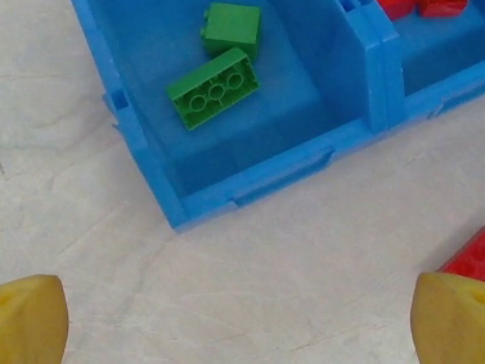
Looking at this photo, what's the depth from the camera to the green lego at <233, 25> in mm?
Somewhere near 379 millimeters.
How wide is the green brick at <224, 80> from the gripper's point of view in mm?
Looks like 38 millimeters.
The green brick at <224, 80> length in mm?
Around 64 millimeters, longest side.
